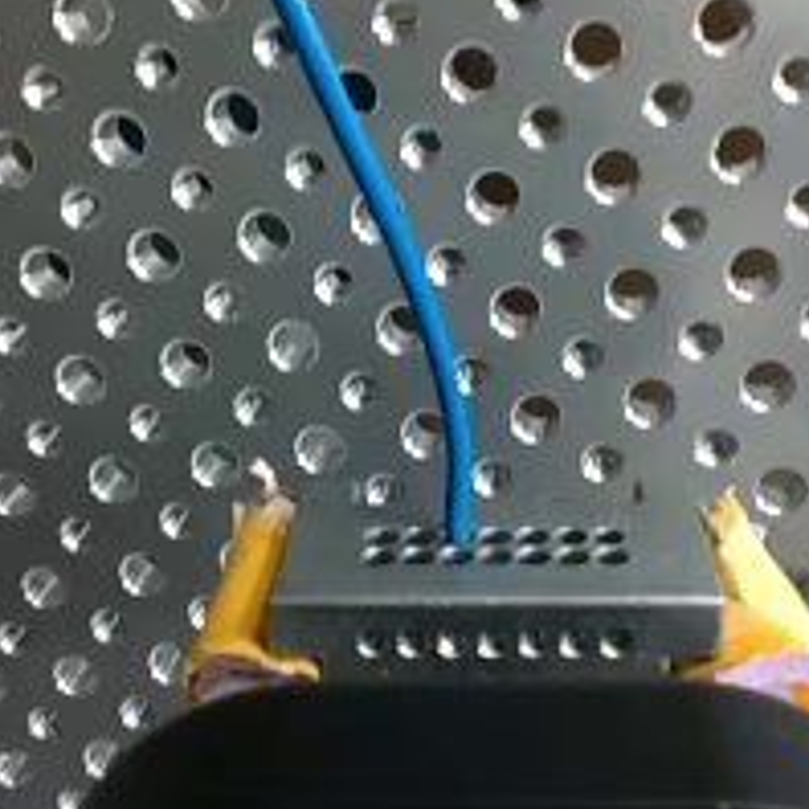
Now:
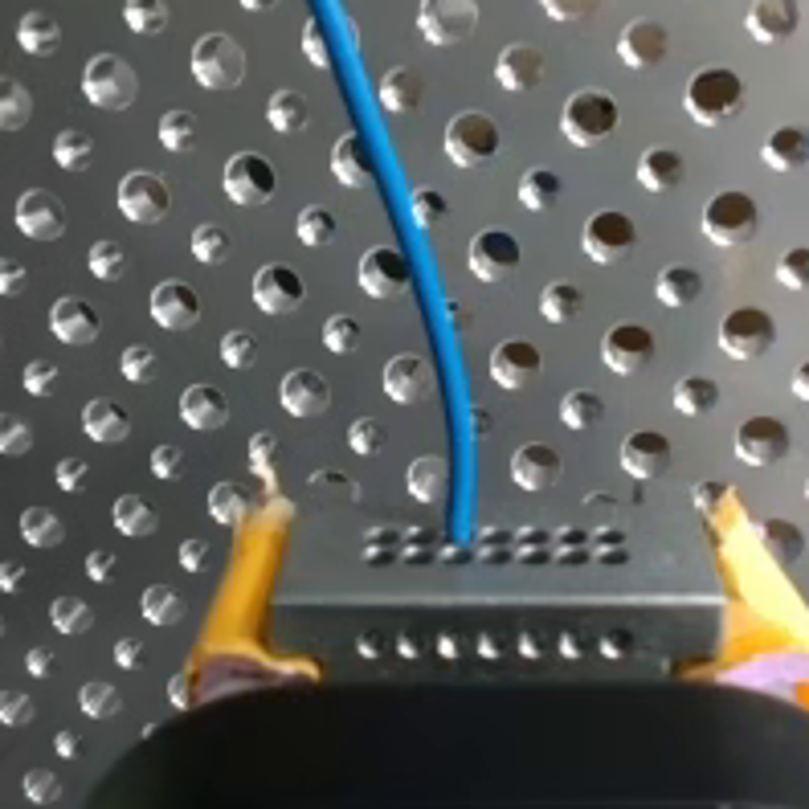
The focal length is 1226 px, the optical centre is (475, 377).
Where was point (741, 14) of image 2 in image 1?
out of view
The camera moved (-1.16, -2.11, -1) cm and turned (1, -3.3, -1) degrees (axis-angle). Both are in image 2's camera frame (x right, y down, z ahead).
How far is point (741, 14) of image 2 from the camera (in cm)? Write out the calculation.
Same point in image 1: out of view, so can't triangulate
Estimated depth ≈ 19.2 cm
